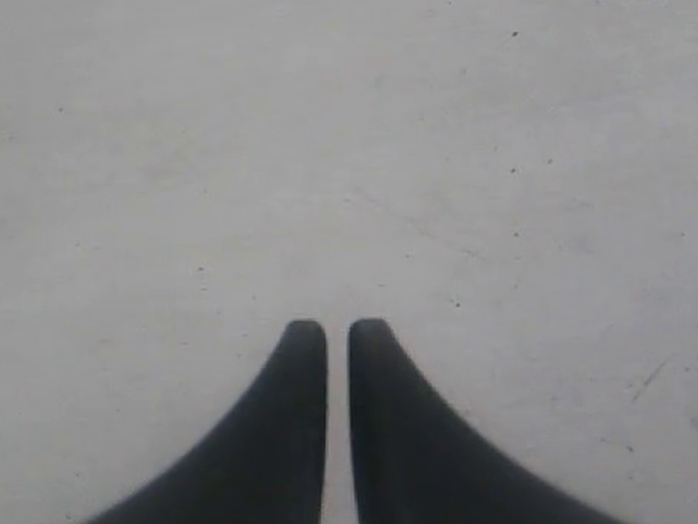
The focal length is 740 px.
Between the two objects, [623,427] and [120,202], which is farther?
[120,202]

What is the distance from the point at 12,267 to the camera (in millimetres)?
278

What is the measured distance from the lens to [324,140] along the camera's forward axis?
29.1 centimetres

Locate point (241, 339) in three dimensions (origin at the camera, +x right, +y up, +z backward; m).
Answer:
(-0.037, -0.027, -0.258)

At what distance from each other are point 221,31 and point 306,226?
0.350 feet

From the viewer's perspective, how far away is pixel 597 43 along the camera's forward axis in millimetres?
298

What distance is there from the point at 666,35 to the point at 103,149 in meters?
0.231

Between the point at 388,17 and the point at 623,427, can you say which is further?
the point at 388,17

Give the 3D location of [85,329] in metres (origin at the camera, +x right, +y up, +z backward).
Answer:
(-0.093, -0.024, -0.266)

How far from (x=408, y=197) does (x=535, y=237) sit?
4.8cm

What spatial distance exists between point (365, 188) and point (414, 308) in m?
0.052

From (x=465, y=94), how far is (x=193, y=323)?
13.7 centimetres

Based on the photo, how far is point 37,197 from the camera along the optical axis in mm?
290

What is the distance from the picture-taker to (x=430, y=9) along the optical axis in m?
0.314

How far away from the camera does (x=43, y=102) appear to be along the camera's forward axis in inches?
12.24

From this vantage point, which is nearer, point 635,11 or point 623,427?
point 623,427

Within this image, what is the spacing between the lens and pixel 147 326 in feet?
0.867

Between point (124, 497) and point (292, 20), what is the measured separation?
0.201 meters

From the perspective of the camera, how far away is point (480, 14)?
0.311m

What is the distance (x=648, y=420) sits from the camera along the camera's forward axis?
235 millimetres

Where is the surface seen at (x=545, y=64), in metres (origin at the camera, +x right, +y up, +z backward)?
(0.079, 0.079, -0.296)
